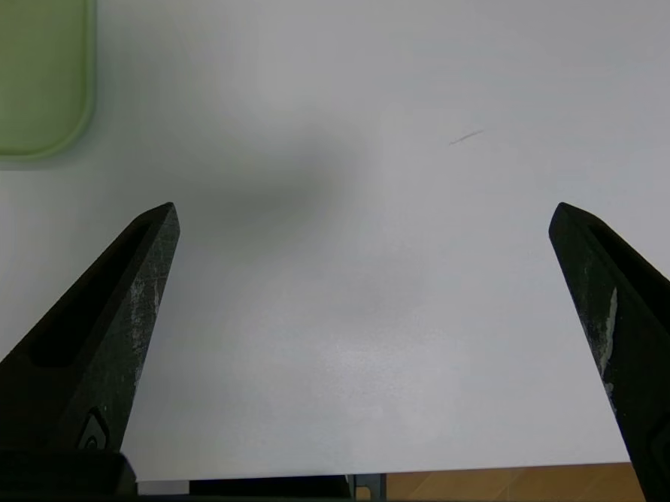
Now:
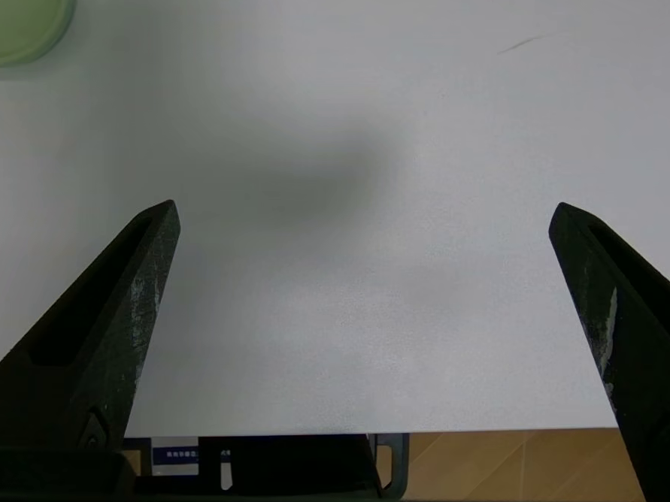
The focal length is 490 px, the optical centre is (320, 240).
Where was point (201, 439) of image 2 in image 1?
[191, 483]
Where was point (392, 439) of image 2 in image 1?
[371, 480]
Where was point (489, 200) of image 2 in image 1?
[444, 265]
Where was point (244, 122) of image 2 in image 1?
[234, 202]
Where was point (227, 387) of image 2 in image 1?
[219, 433]
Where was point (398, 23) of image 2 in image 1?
[364, 120]
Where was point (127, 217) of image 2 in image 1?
hidden
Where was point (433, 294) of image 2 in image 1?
[398, 347]
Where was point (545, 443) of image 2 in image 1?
[528, 485]
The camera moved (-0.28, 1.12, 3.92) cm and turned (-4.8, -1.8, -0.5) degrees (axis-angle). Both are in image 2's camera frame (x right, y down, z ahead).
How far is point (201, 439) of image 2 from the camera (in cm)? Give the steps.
In image 1: (191, 483)
Lens distortion: small
With the camera's turn undone = (191, 483) rotated by (4.8, 1.8, 0.5) degrees = (210, 431)
Disparity in x = 210 - 201 = 9 px, too small to triangulate
Estimated depth ≈ 24.7 cm
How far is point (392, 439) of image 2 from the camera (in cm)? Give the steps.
In image 1: (371, 480)
Lens distortion: small
With the camera's turn undone = (371, 480) rotated by (4.8, 1.8, 0.5) degrees = (383, 432)
Disparity in x = 383 - 392 = -9 px, too small to triangulate
Estimated depth ≈ 33.7 cm
